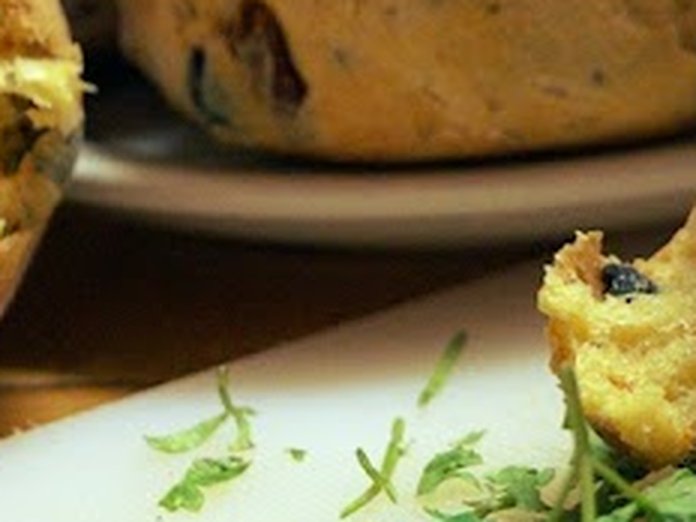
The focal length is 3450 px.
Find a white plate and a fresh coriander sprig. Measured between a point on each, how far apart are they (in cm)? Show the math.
White plate: at (370, 196), depth ≈ 48.8 cm
Fresh coriander sprig: at (586, 517), depth ≈ 38.9 cm
Difference in the image plane ≈ 5.2 cm
Depth difference = 48.8 − 38.9 = 9.9 cm
Straight-line distance = √(difference in the image plane² + depth difference²) = √(5.2² + 9.9²) = 11.2 cm
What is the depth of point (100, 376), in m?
0.491
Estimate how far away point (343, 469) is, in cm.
44.6
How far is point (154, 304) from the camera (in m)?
0.517
